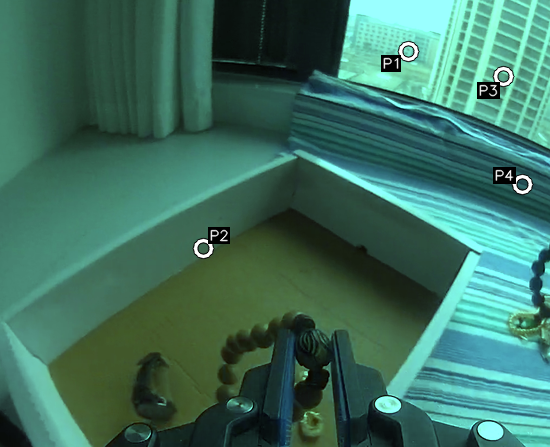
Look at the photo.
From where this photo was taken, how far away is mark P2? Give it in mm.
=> Around 445 millimeters.
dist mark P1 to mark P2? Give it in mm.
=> Around 695 millimeters.
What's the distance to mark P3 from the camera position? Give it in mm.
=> Around 655 millimeters.
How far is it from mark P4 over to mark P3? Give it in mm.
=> Around 298 millimeters.
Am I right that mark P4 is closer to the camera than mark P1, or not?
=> Yes.
